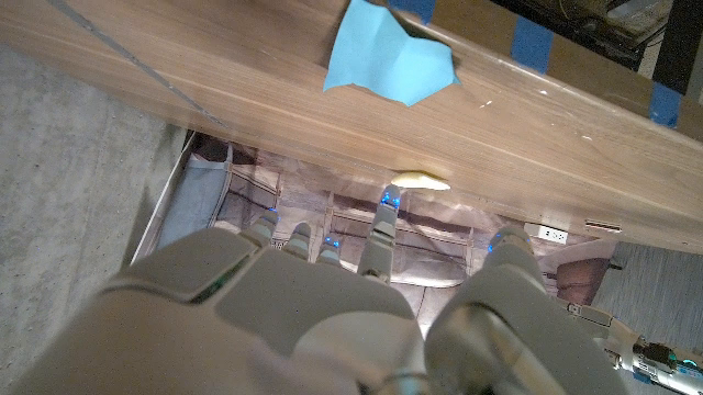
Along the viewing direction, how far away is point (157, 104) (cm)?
Roughly 46.9 centimetres.
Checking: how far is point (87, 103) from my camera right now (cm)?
I'd estimate 47.7 centimetres.
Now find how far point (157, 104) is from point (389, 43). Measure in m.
About 0.535 metres apart.
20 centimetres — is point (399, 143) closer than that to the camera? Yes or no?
No
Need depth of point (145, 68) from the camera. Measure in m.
0.271 metres or so.
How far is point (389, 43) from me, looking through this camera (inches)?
Its depth is about 5.0 inches.
